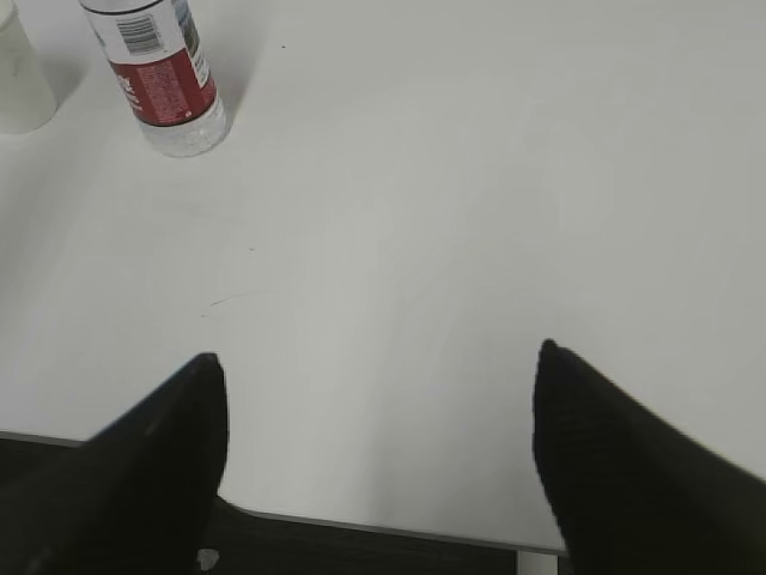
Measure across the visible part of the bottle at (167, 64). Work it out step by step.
Actual span: about 5.7 cm
Opposite edges: (121, 86), (201, 49)
Apparent span = sqrt((201 - 121)^2 + (86 - 49)^2) = 88 px
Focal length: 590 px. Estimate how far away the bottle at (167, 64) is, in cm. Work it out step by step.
Depth = focal length * actual span / apparent span = 590 * 5.7 / 88 = 38.2 cm
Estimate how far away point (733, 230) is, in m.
0.395
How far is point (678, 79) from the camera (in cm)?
48.5
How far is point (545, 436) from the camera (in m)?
0.113
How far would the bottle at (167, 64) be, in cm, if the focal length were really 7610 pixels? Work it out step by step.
Depth = focal length * actual span / apparent span = 7610 * 5.7 / 88 = 492.9 cm
